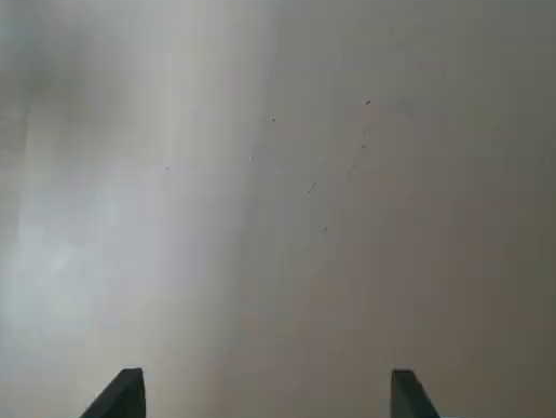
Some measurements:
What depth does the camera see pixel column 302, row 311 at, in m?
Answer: 0.565 m
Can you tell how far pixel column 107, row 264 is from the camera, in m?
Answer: 0.583 m
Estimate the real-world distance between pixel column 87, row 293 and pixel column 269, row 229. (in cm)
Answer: 27.2 cm
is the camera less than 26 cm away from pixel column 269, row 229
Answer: No
